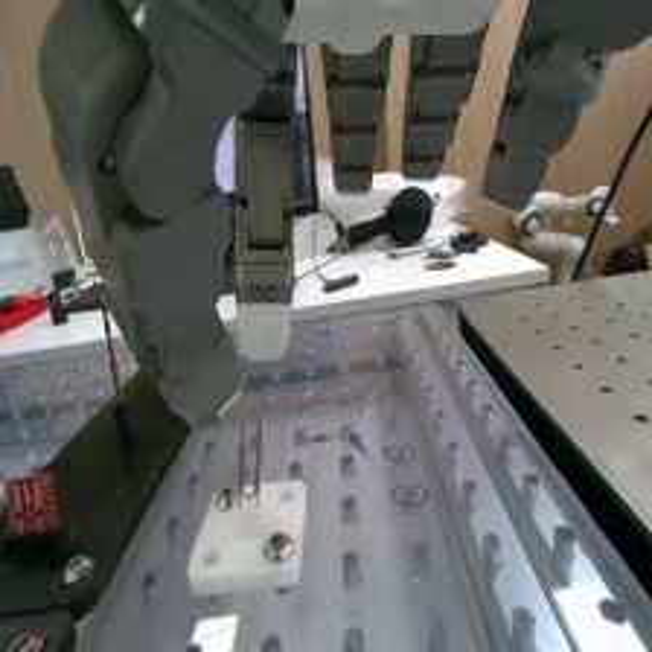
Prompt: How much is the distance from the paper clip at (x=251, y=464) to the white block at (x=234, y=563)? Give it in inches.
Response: Somewhere around 2.3 in.

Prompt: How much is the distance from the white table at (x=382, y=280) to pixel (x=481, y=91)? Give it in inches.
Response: Somewhere around 78.4 in.

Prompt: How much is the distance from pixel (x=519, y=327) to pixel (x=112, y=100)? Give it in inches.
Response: Somewhere around 11.4 in.

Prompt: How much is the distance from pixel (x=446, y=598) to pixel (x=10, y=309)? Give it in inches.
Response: Somewhere around 40.8 in.

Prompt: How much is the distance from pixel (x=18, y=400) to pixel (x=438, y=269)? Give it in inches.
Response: Somewhere around 24.3 in.

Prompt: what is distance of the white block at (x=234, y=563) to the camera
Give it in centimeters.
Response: Approximately 13.8 cm.

